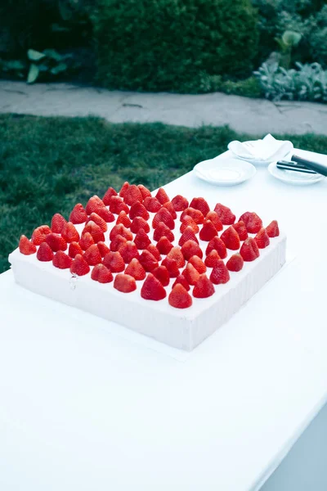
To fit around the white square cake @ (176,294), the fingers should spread 0.29 metres.
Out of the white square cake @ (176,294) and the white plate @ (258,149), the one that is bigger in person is the white square cake.
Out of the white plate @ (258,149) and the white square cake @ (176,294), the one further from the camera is the white plate.
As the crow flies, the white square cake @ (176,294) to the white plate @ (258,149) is 0.84 metres.
